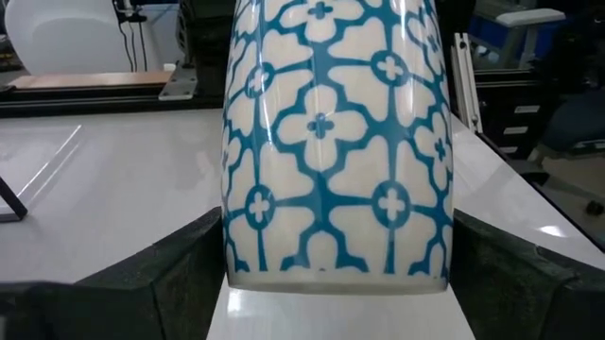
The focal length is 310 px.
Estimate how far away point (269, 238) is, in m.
0.08
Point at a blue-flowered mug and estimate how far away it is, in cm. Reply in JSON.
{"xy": [338, 175], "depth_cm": 7.5}
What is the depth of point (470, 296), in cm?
8.6
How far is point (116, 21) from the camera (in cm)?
82.8
